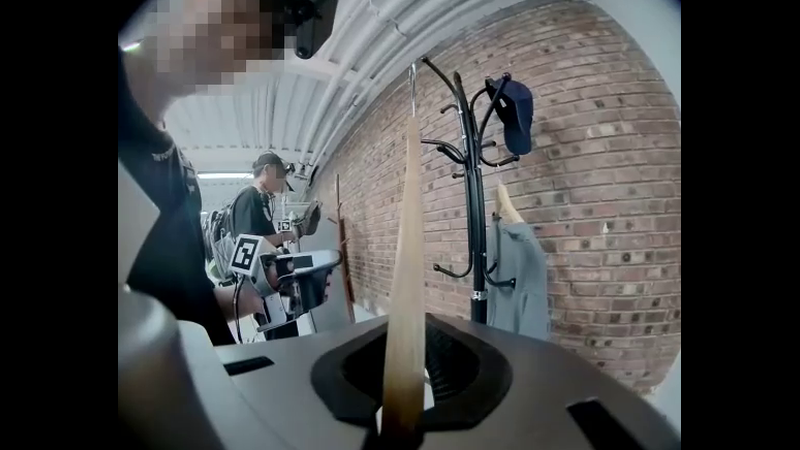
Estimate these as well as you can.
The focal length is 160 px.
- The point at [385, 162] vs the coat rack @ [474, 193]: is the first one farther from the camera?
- yep
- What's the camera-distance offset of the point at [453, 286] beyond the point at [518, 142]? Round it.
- 40cm
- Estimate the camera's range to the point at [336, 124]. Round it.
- 164cm
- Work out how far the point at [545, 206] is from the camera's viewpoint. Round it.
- 45cm
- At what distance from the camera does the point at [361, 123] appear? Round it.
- 156cm
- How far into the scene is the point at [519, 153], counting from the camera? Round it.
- 39cm
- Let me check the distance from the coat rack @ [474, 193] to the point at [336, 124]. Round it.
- 191cm
